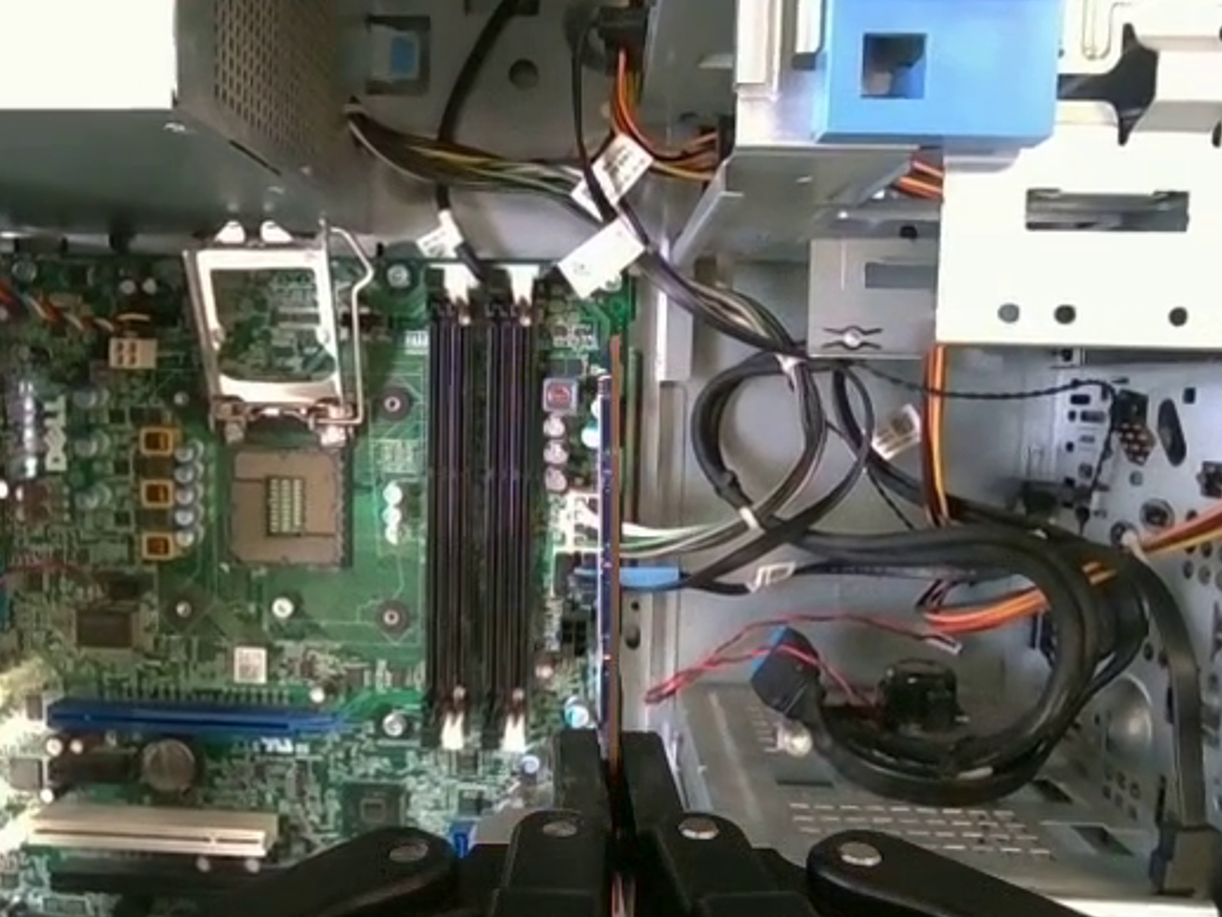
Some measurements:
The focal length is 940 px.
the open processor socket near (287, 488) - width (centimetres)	4.0
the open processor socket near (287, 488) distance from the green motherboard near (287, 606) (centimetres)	4.2
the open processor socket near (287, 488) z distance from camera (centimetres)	32.7
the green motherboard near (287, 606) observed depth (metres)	0.329
